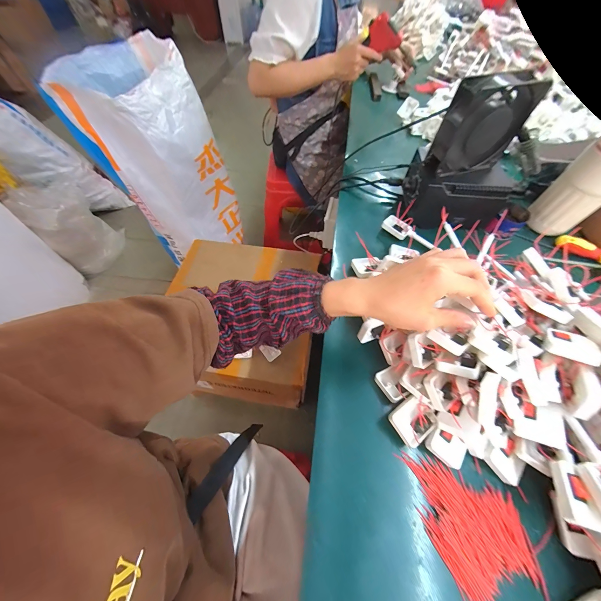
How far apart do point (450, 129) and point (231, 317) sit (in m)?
0.410

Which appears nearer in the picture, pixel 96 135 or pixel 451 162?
pixel 451 162

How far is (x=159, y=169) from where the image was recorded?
0.755 m

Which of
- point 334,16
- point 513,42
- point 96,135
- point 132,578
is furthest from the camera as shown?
point 513,42

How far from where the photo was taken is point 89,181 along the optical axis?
4.985ft

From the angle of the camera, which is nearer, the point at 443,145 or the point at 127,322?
the point at 127,322

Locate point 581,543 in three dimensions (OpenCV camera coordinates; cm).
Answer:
(25.9, 22.4, 23.4)

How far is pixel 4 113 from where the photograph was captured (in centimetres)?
117.7

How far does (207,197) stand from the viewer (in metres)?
0.920

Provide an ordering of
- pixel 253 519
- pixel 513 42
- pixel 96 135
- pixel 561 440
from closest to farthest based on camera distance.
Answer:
pixel 561 440 → pixel 253 519 → pixel 96 135 → pixel 513 42

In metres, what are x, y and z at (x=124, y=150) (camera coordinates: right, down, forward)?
(-0.483, -0.411, 0.693)

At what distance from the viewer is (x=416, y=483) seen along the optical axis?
0.267 metres

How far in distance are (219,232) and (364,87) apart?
744mm

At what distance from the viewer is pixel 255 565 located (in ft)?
1.125

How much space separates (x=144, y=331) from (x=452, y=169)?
50.0 cm

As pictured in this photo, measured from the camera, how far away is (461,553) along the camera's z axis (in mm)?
234

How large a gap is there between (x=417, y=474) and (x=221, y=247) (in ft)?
2.553

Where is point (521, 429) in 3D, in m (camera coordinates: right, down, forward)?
(0.226, 0.133, 0.259)

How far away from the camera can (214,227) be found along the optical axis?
39.86 inches

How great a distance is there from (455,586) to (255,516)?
0.813 ft

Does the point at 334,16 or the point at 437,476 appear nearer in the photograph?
the point at 437,476

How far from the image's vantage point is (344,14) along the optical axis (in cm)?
69.6

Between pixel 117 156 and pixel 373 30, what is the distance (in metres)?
0.755
